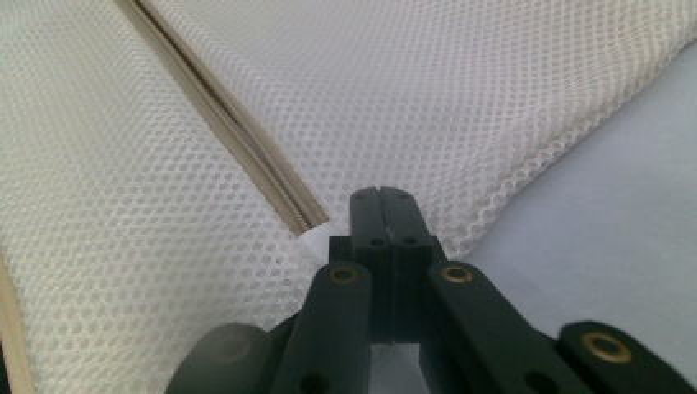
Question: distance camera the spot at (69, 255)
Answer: approximately 9.7 centimetres

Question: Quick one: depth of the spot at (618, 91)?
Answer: approximately 11.2 centimetres

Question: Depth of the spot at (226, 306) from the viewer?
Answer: approximately 8.6 centimetres

